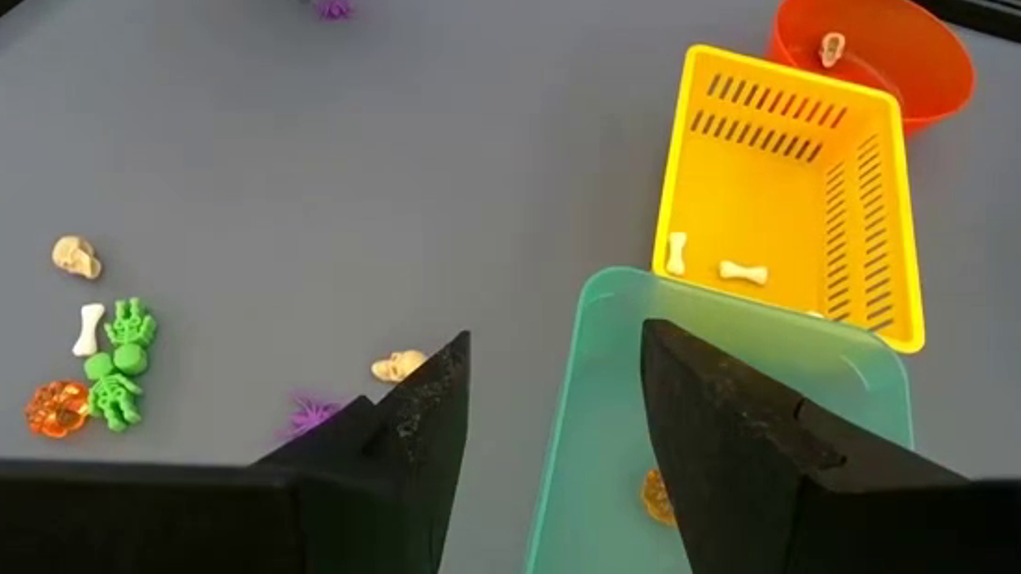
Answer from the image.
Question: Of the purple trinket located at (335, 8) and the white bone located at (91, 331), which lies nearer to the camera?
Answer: The white bone.

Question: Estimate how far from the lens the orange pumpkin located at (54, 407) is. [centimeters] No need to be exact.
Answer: 25 cm.

